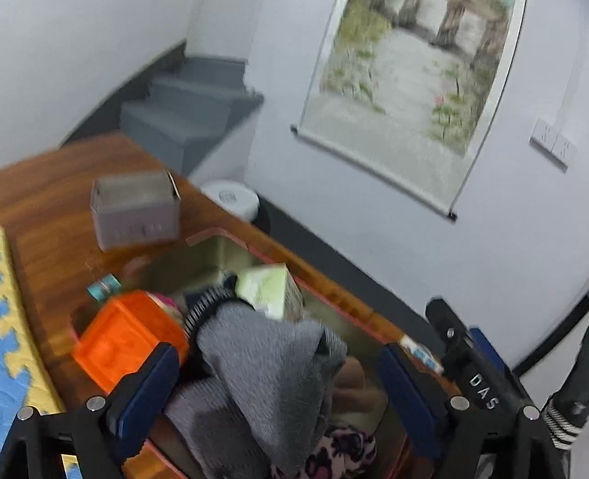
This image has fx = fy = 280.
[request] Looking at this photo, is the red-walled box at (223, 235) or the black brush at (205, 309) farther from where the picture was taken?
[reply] The red-walled box.
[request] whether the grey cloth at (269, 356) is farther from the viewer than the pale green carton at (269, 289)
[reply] No.
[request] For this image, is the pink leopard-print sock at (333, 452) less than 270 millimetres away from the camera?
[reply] Yes.
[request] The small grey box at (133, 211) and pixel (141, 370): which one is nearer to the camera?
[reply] Pixel (141, 370).
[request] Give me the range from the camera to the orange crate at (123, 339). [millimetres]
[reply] Approximately 129 millimetres.
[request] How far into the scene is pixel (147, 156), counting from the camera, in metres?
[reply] Approximately 0.525 metres.
